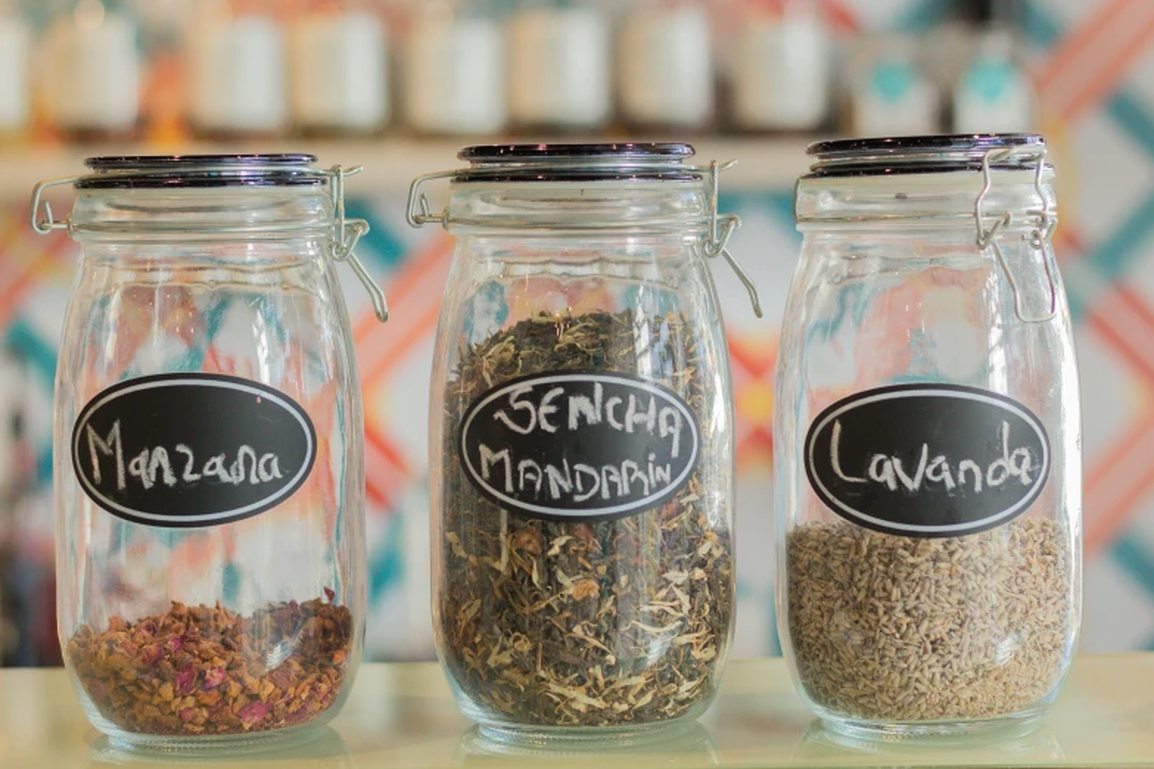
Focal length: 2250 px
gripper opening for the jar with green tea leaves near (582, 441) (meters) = 0.106
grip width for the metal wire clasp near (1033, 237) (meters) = 0.031
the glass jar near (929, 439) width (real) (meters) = 0.111
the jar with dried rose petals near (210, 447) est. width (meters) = 0.111
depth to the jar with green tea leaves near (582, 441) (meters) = 0.786
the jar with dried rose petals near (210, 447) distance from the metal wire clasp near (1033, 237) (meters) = 0.310
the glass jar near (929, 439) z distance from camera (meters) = 0.794
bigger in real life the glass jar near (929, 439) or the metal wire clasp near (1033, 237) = glass jar
